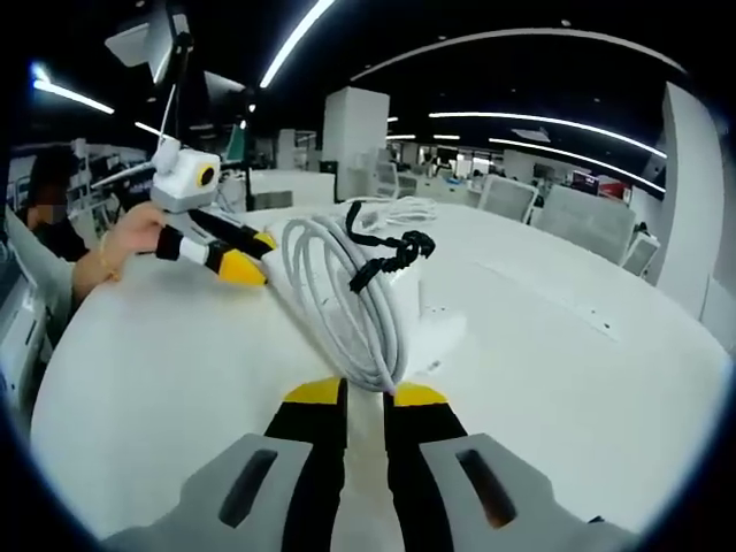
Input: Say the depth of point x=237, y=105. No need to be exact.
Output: 121 cm
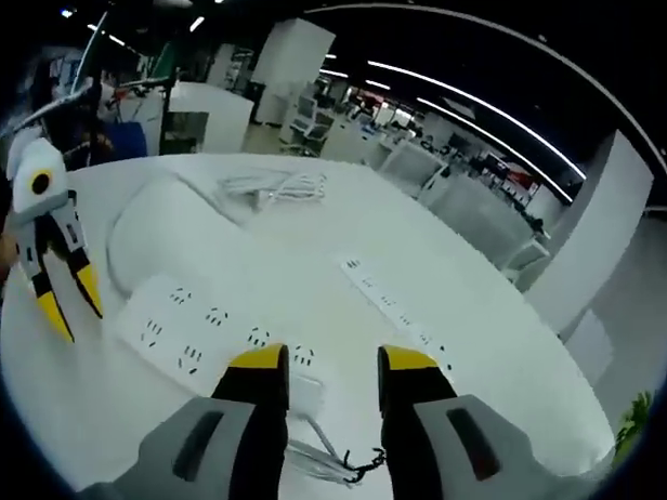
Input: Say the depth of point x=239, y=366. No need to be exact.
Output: 9 cm
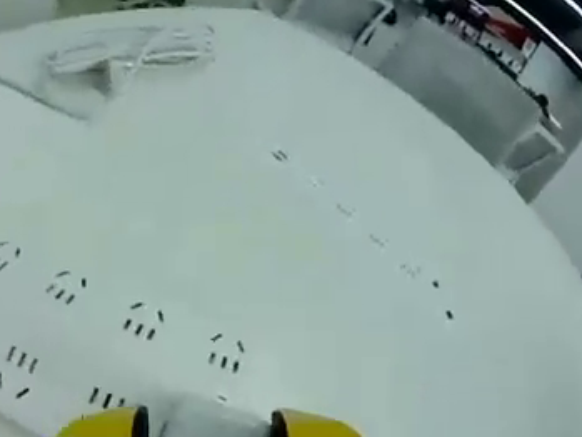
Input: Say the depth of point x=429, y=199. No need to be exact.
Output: 45 cm
